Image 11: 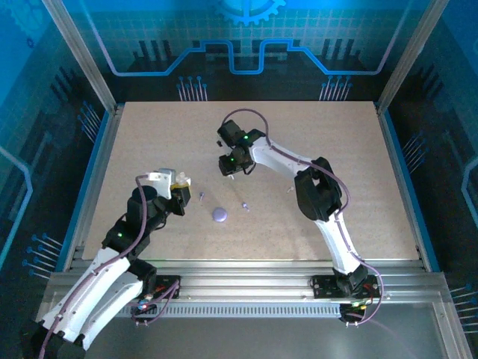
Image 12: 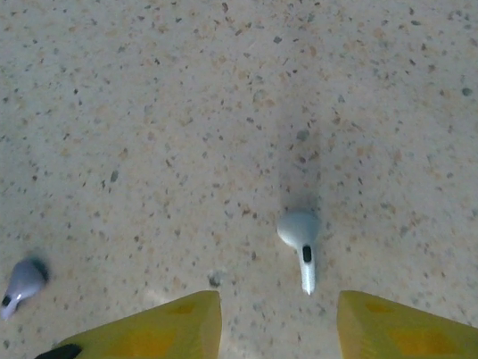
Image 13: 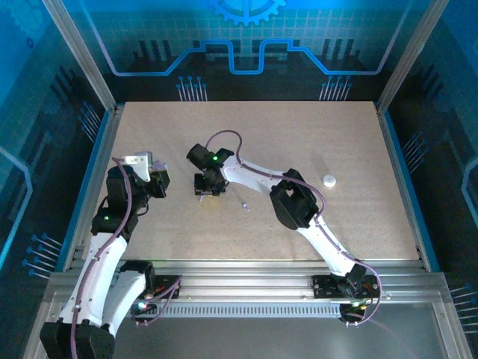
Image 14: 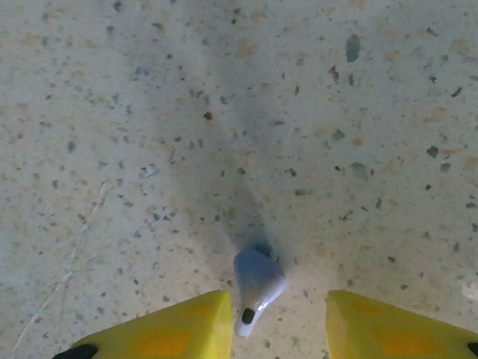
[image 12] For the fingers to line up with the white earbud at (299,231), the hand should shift 8 millimeters right.
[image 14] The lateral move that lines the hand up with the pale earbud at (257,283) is 6 millimeters left.
